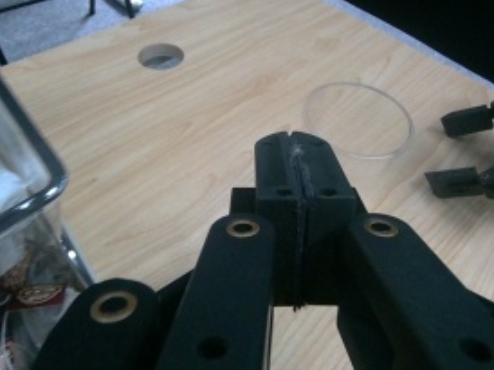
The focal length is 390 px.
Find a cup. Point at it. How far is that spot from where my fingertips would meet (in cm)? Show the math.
Where the fingertips would meet: pixel (285, 179), depth ≈ 11.4 cm
Cup: pixel (357, 118), depth ≈ 28.3 cm
Forward = object depth - fingertip depth = 28.3 - 11.4 = 16.9 cm
Right of the fingertips ≈ 6.6 cm
Down from the fingertips ≈ -3.3 cm
Straight-line distance = √(forward² + right² + down²) = √(16.9² + 6.6² + (-3.3)²) = 18.4 cm
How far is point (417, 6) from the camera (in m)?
1.259
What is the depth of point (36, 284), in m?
0.161
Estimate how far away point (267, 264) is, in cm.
6.4
